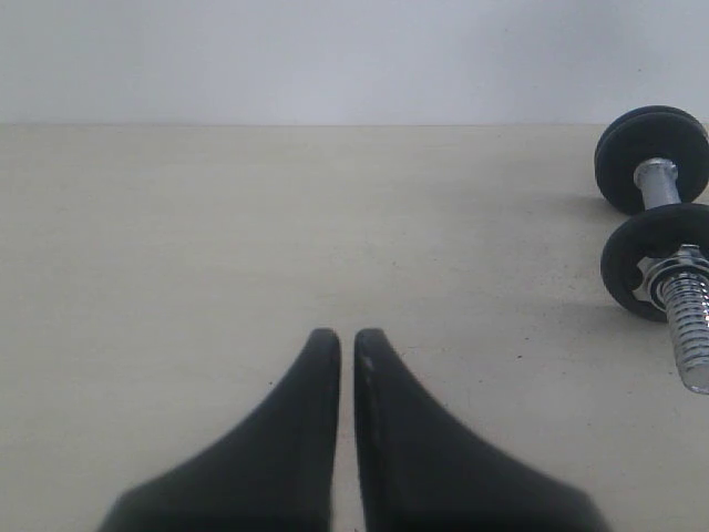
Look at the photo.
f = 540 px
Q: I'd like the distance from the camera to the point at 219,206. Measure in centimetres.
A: 50.7 centimetres
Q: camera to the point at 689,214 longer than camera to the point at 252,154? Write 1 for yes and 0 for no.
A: 0
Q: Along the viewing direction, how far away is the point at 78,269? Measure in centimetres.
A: 43.0 centimetres
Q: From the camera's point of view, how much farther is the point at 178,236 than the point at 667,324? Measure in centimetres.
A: 9.3 centimetres
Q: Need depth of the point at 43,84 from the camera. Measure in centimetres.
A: 64.5 centimetres
